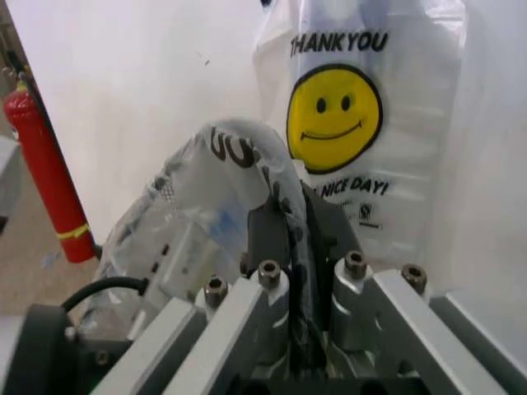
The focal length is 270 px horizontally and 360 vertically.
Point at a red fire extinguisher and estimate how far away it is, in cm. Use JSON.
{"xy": [46, 165], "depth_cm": 75.5}
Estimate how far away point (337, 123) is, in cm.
37.9
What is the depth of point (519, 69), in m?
0.32
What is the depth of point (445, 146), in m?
0.35
